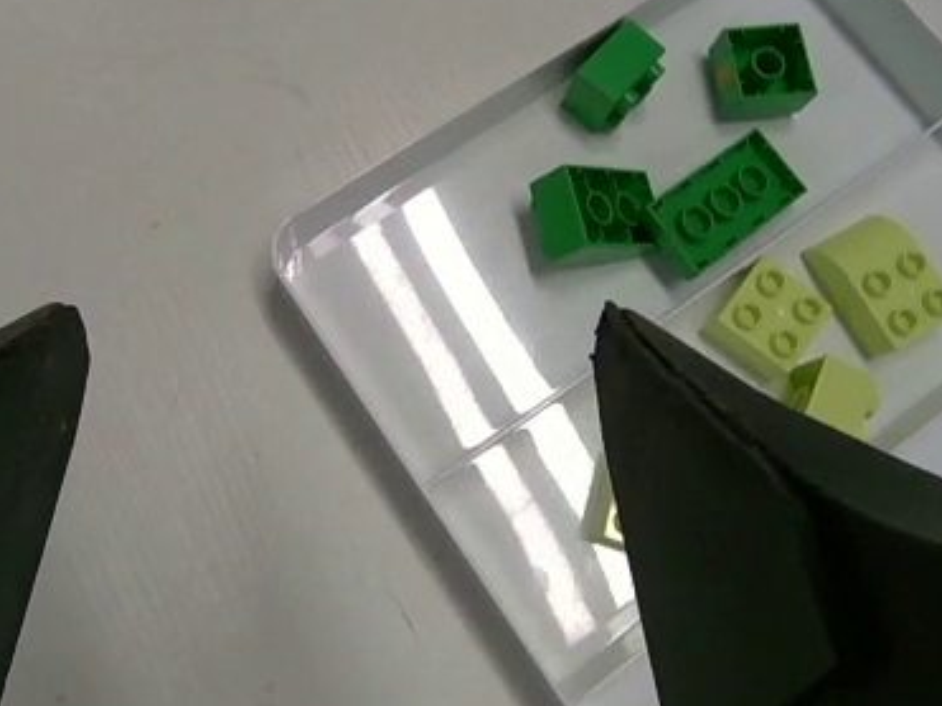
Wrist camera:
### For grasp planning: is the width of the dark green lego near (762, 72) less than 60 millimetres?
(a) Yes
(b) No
a

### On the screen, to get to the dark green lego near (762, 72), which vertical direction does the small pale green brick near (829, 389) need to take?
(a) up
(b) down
a

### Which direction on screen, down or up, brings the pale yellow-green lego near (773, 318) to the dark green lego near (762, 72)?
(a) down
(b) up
b

